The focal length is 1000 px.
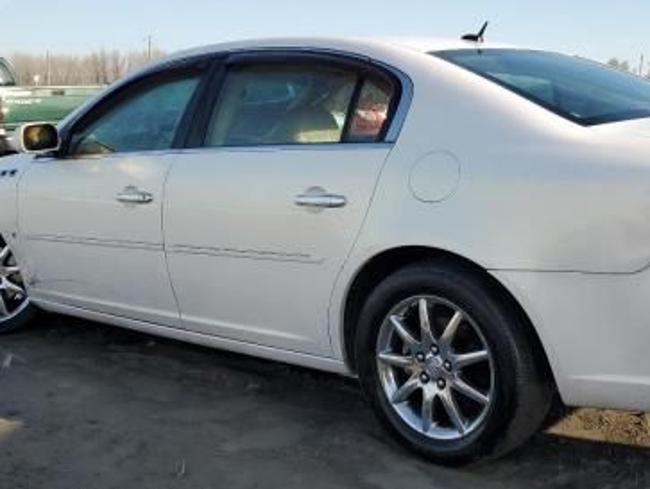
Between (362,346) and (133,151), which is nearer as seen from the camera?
(362,346)

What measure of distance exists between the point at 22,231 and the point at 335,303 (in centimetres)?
215

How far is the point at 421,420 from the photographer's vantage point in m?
3.65

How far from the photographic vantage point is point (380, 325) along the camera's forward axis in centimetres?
369

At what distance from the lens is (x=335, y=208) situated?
3748 millimetres

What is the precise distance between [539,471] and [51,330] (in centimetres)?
314

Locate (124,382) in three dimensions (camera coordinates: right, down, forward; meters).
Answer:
(-0.93, 0.64, 4.70)

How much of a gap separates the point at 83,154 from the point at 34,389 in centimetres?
116

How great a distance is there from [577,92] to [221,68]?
1.61 m

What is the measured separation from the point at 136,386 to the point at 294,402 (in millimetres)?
780

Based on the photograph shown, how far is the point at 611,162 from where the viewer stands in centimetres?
310

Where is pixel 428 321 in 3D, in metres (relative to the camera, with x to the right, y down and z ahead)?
(0.37, 0.28, 3.56)

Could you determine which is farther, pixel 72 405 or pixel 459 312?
pixel 72 405

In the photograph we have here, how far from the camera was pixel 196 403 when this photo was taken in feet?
14.3

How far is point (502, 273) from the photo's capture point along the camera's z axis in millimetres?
3280

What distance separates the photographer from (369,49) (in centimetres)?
401

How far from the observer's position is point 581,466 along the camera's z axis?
3554mm

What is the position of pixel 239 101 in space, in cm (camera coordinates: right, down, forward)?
(-37, -62, 438)

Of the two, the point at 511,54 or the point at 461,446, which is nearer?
the point at 461,446

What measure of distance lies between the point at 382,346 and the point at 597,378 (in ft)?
2.82

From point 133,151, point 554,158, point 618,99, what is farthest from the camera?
point 133,151

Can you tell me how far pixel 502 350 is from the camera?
332 centimetres

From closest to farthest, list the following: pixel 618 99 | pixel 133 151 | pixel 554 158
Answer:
1. pixel 554 158
2. pixel 618 99
3. pixel 133 151
